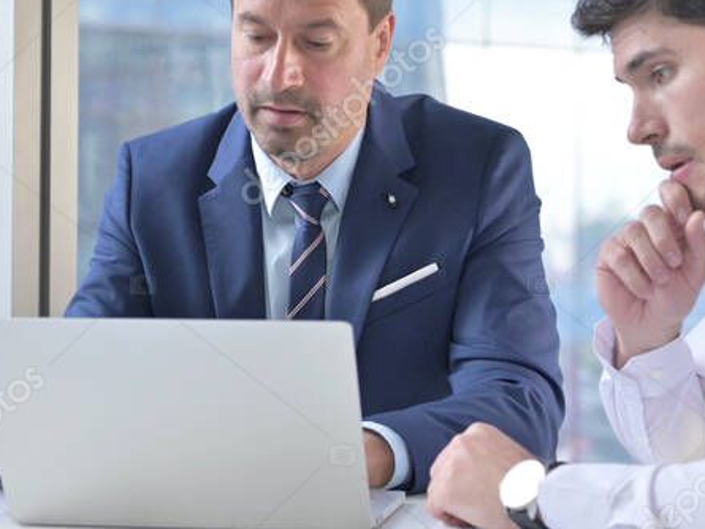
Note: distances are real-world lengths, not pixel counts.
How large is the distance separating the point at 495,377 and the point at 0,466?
32.5 inches

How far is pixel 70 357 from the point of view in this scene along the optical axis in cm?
158

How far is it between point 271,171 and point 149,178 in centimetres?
21

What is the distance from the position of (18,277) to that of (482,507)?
1.66 metres

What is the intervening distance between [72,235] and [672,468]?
73.9 inches

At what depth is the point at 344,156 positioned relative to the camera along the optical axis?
98.6 inches

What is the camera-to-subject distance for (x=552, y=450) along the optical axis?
2236mm

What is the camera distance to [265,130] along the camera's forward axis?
8.06ft

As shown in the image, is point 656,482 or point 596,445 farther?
point 596,445

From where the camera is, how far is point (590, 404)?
3.43 metres

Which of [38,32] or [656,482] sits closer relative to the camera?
[656,482]

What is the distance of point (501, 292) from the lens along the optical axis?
2363 millimetres

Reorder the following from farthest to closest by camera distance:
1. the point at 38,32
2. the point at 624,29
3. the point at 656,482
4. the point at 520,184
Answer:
the point at 38,32
the point at 520,184
the point at 624,29
the point at 656,482

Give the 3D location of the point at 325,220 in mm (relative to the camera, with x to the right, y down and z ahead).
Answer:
(-42, -68, 2478)

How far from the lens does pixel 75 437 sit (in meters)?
1.61

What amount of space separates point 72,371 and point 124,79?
67.7 inches

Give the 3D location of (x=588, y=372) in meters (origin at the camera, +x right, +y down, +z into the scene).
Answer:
(0.50, 0.23, 3.43)

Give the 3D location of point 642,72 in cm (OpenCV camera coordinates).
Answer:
(37, -24, 202)

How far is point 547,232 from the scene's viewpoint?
334 centimetres

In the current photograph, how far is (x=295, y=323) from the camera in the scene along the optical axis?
5.15 feet

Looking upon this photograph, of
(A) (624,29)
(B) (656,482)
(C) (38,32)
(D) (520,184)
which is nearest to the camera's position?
(B) (656,482)

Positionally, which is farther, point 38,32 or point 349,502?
point 38,32

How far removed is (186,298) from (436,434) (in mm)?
636
